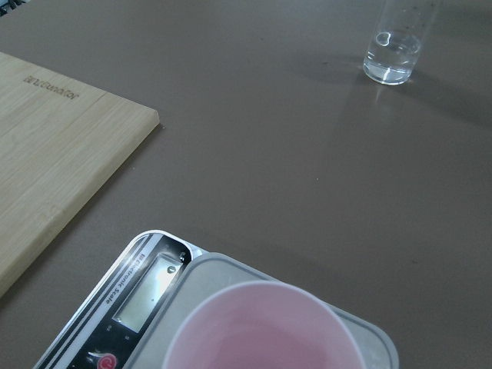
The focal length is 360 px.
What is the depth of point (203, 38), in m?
0.486
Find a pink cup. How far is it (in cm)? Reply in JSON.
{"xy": [260, 324], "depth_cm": 17.3}
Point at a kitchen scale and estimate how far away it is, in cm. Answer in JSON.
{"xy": [124, 327], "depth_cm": 23.3}
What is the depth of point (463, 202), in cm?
33.6
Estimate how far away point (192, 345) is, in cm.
15.4
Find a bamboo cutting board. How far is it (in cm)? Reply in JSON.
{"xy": [69, 131], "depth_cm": 34.5}
